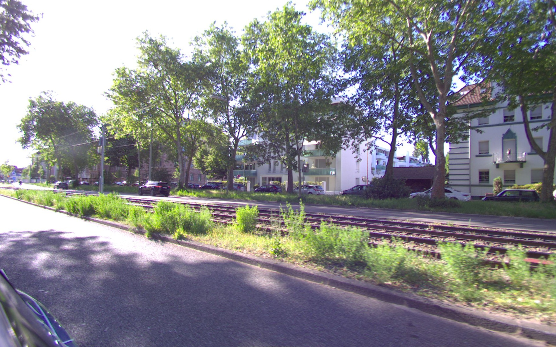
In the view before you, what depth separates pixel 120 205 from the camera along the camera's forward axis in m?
10.6

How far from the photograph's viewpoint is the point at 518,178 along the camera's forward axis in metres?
30.8

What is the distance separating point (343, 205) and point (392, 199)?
15.4ft

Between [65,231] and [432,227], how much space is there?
1137 centimetres

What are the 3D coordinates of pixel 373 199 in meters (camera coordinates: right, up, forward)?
(6.99, -1.88, 20.30)

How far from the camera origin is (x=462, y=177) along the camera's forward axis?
112 feet

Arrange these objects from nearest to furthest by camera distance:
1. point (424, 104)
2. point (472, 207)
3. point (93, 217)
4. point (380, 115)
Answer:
point (93, 217) < point (472, 207) < point (424, 104) < point (380, 115)

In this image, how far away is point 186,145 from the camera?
43.7 meters

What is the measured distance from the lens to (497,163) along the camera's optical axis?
31392 mm

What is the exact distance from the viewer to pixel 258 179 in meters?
55.4

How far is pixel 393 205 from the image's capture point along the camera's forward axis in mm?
18462

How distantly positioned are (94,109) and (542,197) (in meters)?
68.7

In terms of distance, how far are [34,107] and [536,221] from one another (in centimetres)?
7791

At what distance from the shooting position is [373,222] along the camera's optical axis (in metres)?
11.3

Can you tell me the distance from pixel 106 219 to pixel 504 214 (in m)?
18.2

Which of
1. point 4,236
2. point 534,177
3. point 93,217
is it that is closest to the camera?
point 4,236

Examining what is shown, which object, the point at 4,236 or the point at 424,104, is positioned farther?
the point at 424,104

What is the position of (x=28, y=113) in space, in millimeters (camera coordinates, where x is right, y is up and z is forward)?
(-56864, 13340, 67086)

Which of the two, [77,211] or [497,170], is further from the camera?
[497,170]

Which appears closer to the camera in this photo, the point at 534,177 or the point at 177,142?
the point at 534,177

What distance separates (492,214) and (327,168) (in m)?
29.2

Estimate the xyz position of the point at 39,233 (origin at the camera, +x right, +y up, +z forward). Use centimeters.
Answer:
(-639, -161, 788)

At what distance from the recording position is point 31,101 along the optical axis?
60.0 m
